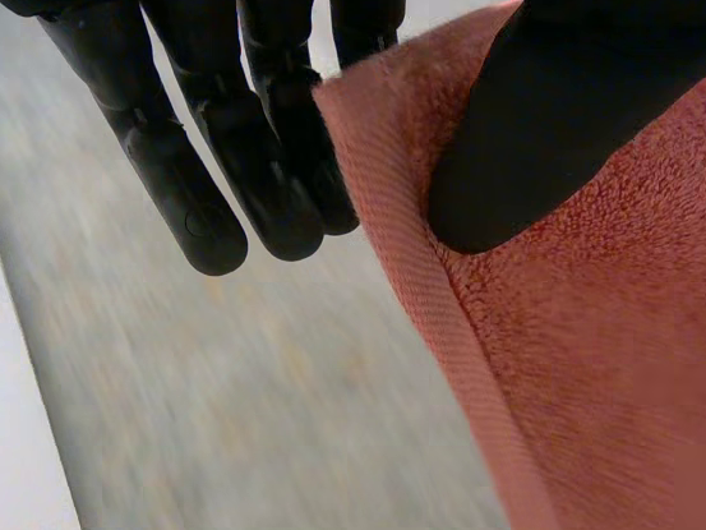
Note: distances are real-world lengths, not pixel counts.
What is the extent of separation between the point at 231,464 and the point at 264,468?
0.116 ft

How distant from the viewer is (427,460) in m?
0.491

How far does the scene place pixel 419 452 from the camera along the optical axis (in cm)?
49.4

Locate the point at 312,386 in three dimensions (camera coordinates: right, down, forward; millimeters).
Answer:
(-43, 128, 527)

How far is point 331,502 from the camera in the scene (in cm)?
48.7

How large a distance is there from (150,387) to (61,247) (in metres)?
0.222

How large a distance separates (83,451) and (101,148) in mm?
380

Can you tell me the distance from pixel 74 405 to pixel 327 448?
28.7cm

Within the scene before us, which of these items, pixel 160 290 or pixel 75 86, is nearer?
pixel 160 290

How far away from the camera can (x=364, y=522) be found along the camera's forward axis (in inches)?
18.83

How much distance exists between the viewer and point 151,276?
590 millimetres

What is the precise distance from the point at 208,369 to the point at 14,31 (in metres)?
0.619

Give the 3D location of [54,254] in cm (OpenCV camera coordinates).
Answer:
(-37.0, -1.3, 61.4)

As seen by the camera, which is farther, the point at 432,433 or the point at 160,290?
the point at 160,290

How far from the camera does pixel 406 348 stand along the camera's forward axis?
529 millimetres

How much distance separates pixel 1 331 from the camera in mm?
564

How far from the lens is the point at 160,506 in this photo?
50.4cm

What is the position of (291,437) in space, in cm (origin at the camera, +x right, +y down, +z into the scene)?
(-6.3, 17.7, 51.2)

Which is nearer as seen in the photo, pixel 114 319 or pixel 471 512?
pixel 471 512

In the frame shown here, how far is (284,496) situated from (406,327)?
21.0cm

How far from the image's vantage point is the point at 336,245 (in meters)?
0.576

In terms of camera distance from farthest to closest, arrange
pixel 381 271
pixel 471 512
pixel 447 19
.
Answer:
1. pixel 447 19
2. pixel 381 271
3. pixel 471 512

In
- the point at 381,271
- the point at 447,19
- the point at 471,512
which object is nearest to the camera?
the point at 471,512
